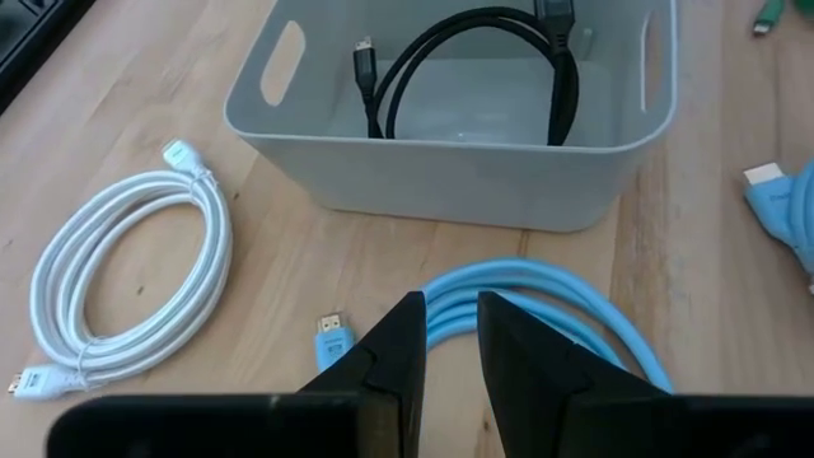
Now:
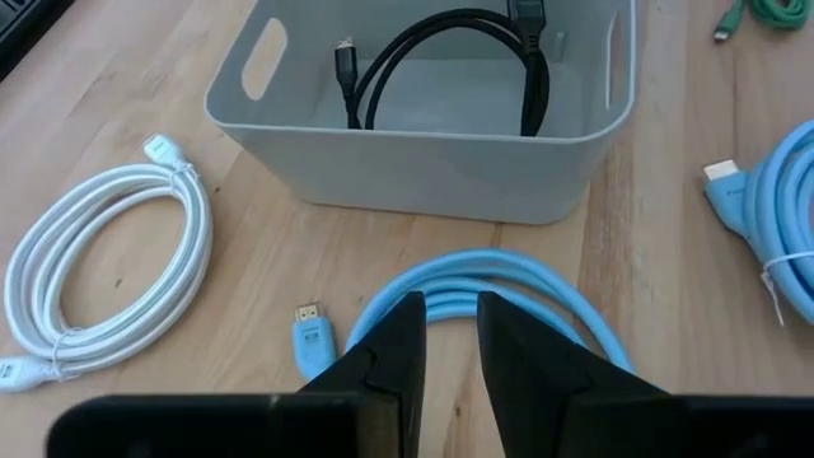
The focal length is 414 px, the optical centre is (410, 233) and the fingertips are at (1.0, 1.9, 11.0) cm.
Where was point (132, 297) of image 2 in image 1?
[155, 306]
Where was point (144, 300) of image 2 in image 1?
[166, 310]
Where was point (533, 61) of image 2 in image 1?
[561, 62]
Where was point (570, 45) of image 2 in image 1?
[599, 42]
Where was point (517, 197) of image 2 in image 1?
[545, 206]
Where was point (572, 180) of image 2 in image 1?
[603, 188]
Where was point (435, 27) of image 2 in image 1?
[458, 26]
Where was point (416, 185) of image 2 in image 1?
[440, 193]
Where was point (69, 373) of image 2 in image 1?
[94, 382]
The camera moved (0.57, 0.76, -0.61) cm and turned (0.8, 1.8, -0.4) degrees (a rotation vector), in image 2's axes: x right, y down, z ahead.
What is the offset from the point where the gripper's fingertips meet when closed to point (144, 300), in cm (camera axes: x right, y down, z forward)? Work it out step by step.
Match in image 1: (166, 310)
Lens distortion: small
Corrected for the turn = (166, 310) rotated by (-0.8, -1.8, 0.4) degrees = (147, 316)
Parallax in y = 316 - 300 = 16 px
Pixels from centre = 316 - 233 = 83 px
Depth = (focal length · move down - pixels from centre · move ahead) / parallax = (414 · 0.76 - 83 · (-0.61)) / 16 = (314.64 - (-50.63)) / 16 = 365.27 / 16 = 22.8 cm
Right of the camera ≈ -14.8 cm
Down from the camera ≈ 3.8 cm
From the fingertips = (right, down, depth) - fingertips = (-14.8, 3.8, 22.8) - (1.0, 1.9, 11.0) = (-15.8, 1.9, 11.8) cm
If I closed now, would that point be between the fingertips? no
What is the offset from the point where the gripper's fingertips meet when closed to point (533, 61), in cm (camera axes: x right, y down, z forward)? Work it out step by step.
Match in image 1: (561, 62)
Lens distortion: small
Corrected for the turn = (561, 62) rotated by (-0.8, -1.8, 0.4) degrees = (547, 72)
Parallax in x = 547 - 533 = 14 px
Pixels from centre = 547 - 410 = 137 px
Depth = (focal length · move right - pixels from centre · move ahead) / parallax = (414 · 0.57 - 137 · (-0.61)) / 14 = (235.98 - (-83.57)) / 14 = 319.55 / 14 = 22.8 cm
Right of the camera = (x - centre x) · depth / focal length = (533 - 410) · 22.8 / 414 = 6.8 cm
Down from the camera = (y - centre y) · depth / focal length = (61 - 233) · 22.8 / 414 = -9.5 cm
From the fingertips = (right, down, depth) - fingertips = (6.8, -9.5, 22.8) - (1.0, 1.9, 11.0) = (5.8, -11.4, 11.8) cm
If I closed now, would that point be between the fingertips? no
